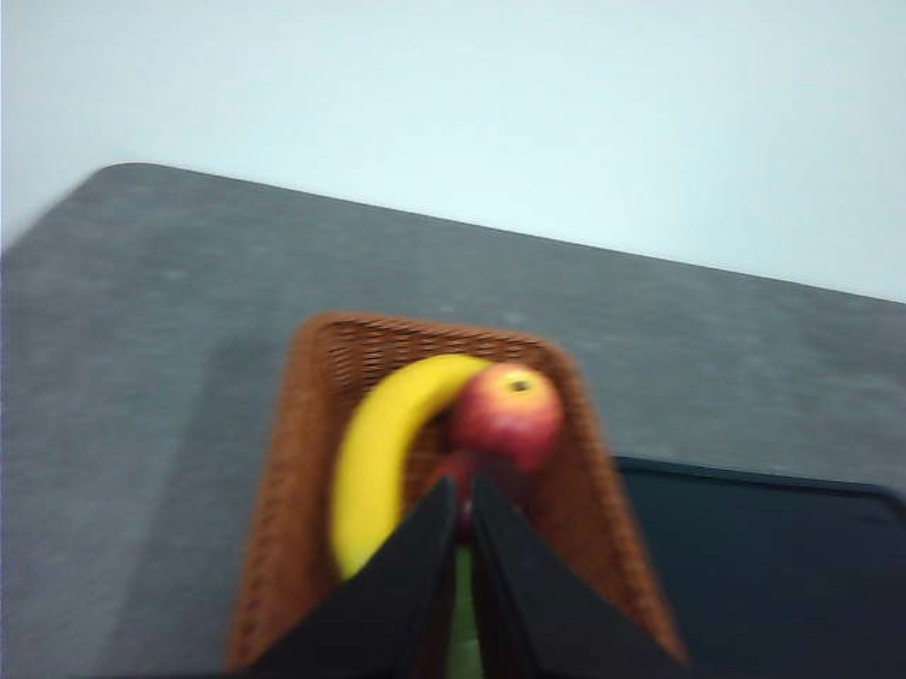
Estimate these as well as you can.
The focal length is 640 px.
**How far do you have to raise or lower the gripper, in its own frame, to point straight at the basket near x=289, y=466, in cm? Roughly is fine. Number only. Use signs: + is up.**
-10

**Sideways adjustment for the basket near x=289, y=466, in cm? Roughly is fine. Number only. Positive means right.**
-9

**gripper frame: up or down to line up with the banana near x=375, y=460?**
down

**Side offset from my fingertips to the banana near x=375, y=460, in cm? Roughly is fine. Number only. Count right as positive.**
-5

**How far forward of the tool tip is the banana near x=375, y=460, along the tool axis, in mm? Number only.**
203

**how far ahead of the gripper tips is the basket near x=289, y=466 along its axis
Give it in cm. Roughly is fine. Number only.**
18

